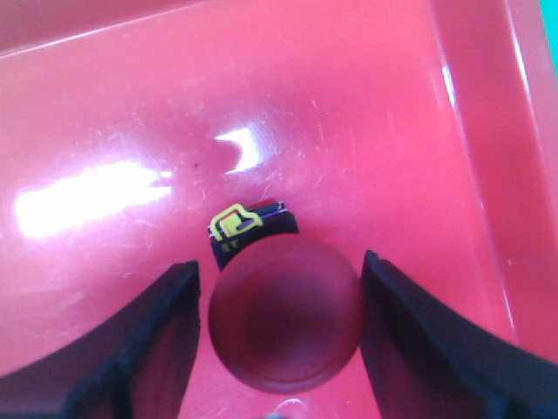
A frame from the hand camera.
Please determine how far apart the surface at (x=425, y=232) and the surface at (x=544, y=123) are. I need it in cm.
6.1 centimetres
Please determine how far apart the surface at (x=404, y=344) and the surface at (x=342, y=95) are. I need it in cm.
11.1 centimetres
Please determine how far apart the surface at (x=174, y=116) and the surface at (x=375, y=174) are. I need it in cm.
8.5 centimetres
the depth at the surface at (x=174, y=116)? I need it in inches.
6.5 inches
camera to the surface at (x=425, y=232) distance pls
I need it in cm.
18.6 centimetres
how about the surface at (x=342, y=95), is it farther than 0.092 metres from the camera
Yes
